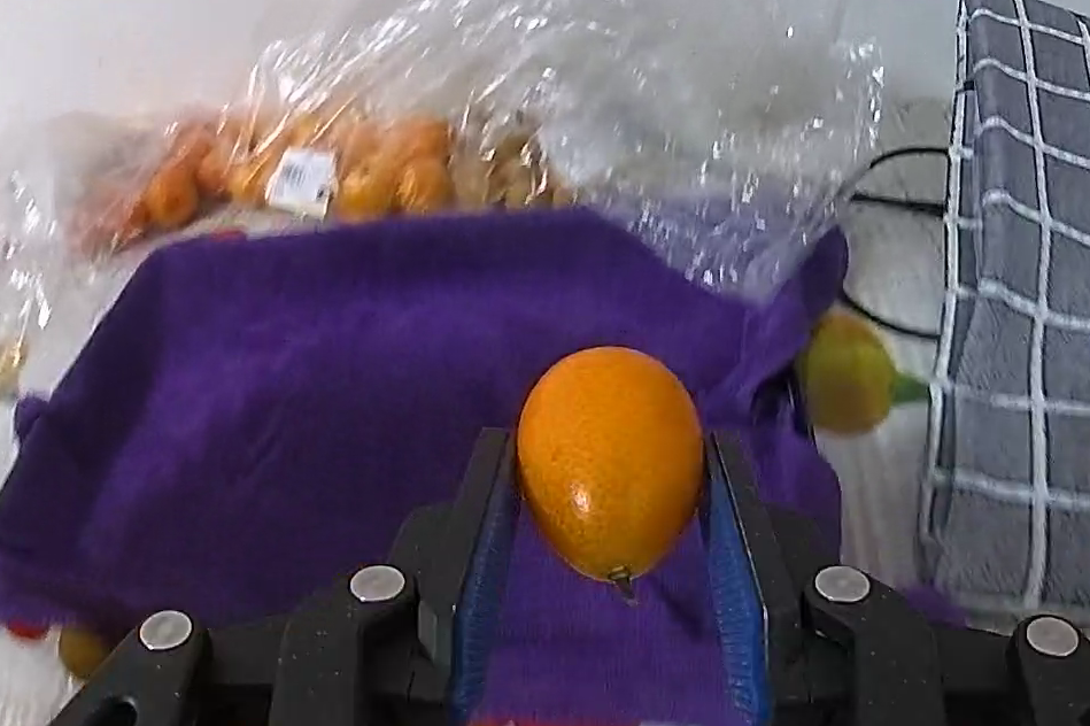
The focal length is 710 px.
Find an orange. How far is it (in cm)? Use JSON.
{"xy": [610, 434], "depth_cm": 10.3}
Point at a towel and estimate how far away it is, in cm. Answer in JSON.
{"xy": [247, 430], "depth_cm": 27.9}
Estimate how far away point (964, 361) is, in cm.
24.0
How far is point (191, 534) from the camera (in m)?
0.24
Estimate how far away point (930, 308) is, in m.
0.29
